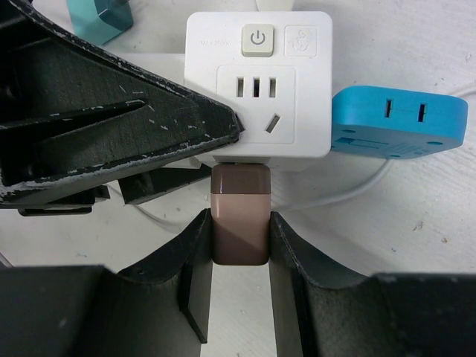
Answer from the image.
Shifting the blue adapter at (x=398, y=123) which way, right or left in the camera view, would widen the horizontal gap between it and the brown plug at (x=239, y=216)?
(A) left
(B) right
B
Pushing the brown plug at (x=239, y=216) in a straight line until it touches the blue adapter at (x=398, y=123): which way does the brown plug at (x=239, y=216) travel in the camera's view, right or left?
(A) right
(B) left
A
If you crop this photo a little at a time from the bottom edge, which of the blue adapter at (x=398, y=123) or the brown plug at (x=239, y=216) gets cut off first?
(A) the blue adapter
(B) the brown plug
B
